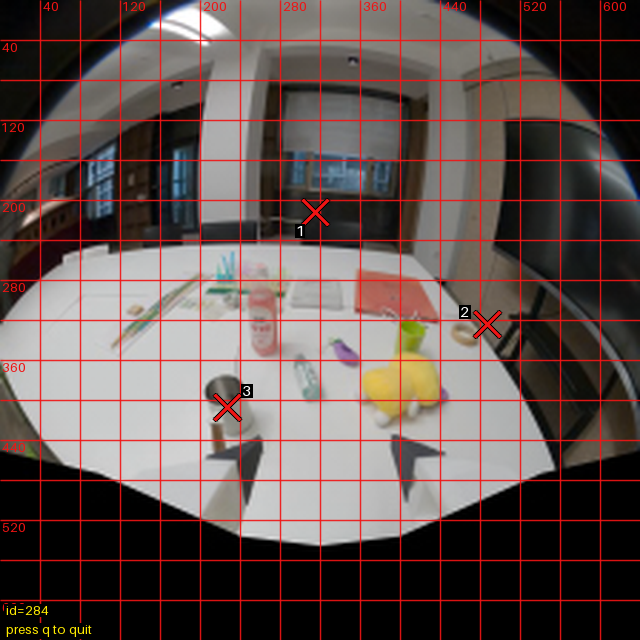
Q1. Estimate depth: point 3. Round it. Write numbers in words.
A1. thirty-six centimetres

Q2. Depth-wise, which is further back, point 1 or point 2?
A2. point 1

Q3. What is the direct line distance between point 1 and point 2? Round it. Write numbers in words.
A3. four hundred centimetres

